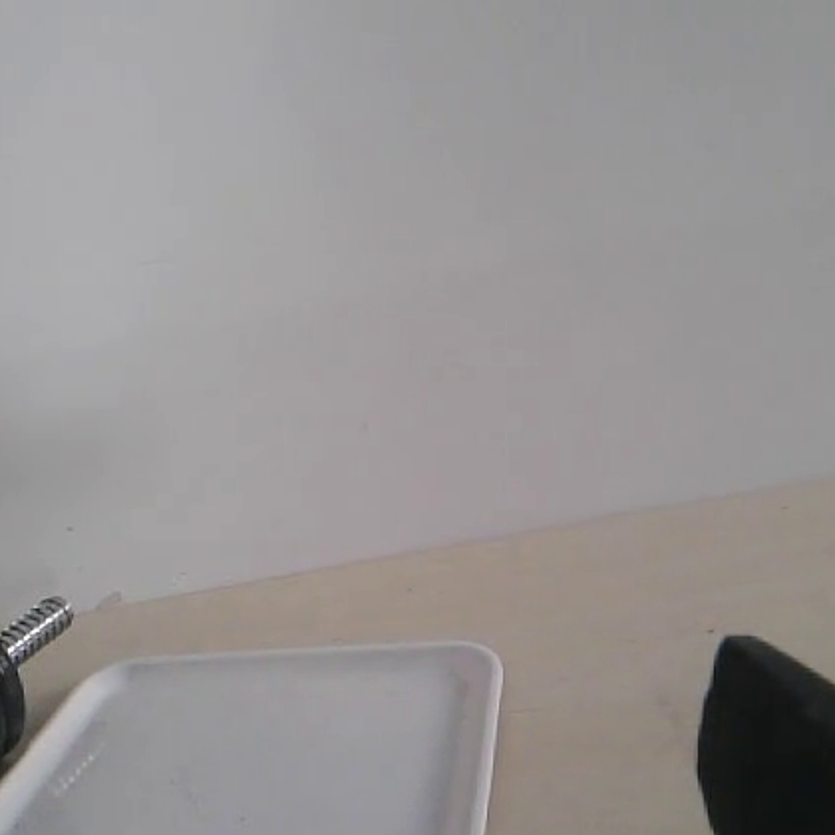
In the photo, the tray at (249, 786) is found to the left of the gripper.
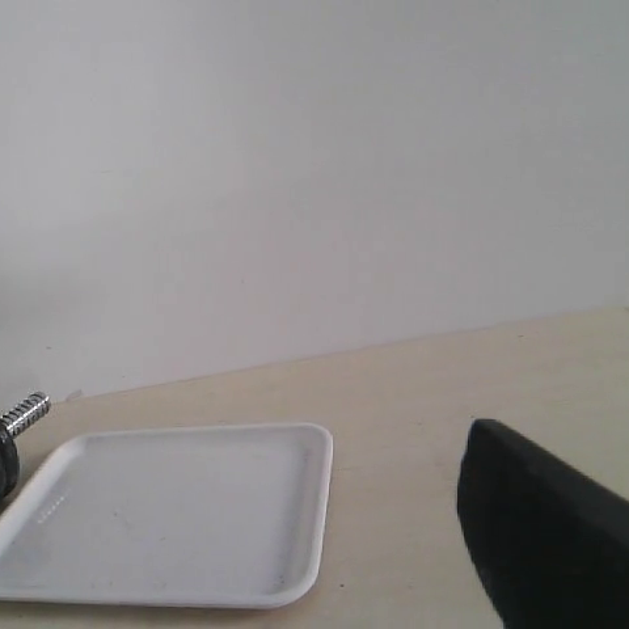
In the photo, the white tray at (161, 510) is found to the left of the gripper.
